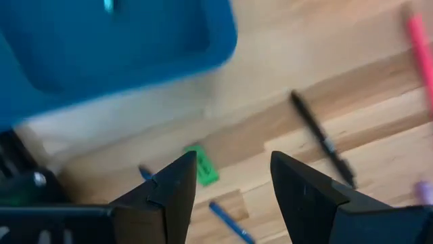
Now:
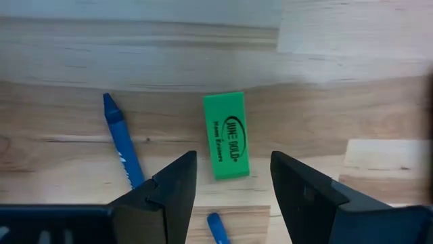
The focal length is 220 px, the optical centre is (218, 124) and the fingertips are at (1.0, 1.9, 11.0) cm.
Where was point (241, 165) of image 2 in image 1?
[212, 175]
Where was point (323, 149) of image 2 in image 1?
[251, 152]
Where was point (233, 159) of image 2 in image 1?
[207, 174]
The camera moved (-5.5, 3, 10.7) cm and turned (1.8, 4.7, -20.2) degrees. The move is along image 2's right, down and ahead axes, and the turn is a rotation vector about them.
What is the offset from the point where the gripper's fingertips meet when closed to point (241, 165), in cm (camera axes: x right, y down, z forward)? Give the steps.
Same point in image 1: (212, 175)
Lens distortion: small
Without the rotation = (212, 175) rotated by (-1.8, -4.7, 20.2) degrees = (175, 174)
Disparity in x = 175 − 241 = -66 px
Pixels from centre = 175 − 218 = -43 px
Depth = (focal length × move right − pixels from centre × move ahead) ÷ disparity = (220 × (-5.5) − (-43) × 10.7) ÷ (-66) = (-1210 − (-460.1)) ÷ (-66) = -749.9 ÷ (-66) = 11.4 cm
Right of the camera = (x − centre x) × depth ÷ focal length = (241 − 218) × 11.4 ÷ 220 = 1.2 cm
Down from the camera = (y − centre y) × depth ÷ focal length = (165 − 124) × 11.4 ÷ 220 = 2.1 cm
Offset = (right, down, depth) − fingertips = (1.2, 2.1, 11.4) − (1.0, 1.9, 11.0) = (0.2, 0.2, 0.4) cm
Between the fingers? yes
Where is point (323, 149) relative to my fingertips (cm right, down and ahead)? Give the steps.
Same point in image 1: (251, 152)
Lens distortion: small
Without the rotation = (251, 152) rotated by (-1.8, -4.7, 20.2) degrees = (220, 165)
Disparity in x = 220 − 323 = -103 px
Pixels from centre = 220 − 218 = 2 px
Depth = (focal length × move right − pixels from centre × move ahead) ÷ disparity = (220 × (-5.5) − 2 × 10.7) ÷ (-103) = (-1210 − 21.4) ÷ (-103) = -1231.4 ÷ (-103) = 12.0 cm
Right of the camera = (x − centre x) × depth ÷ focal length = (323 − 218) × 12.0 ÷ 220 = 5.7 cm
Down from the camera = (y − centre y) × depth ÷ focal length = (149 − 124) × 12.0 ÷ 220 = 1.4 cm
Offset = (right, down, depth) − fingertips = (5.7, 1.4, 12.0) − (1.0, 1.9, 11.0) = (4.7, -0.5, 1.0) cm
Between the fingers? maybe
